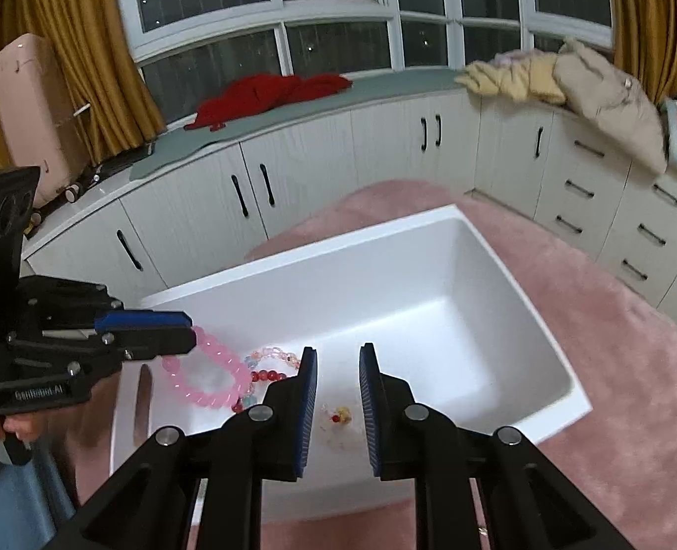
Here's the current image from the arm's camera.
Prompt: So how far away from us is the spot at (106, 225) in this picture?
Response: 62.4 cm

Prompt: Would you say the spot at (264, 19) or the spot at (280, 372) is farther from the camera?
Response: the spot at (264, 19)

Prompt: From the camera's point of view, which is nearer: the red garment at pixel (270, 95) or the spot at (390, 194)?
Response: the spot at (390, 194)

